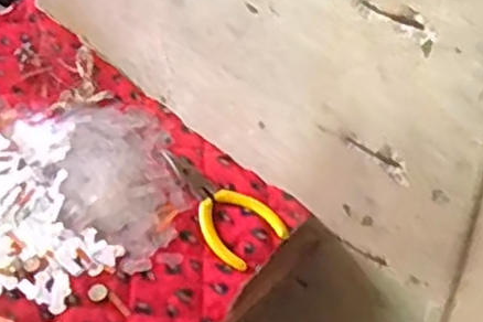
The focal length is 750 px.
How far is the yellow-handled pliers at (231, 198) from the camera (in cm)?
54.4
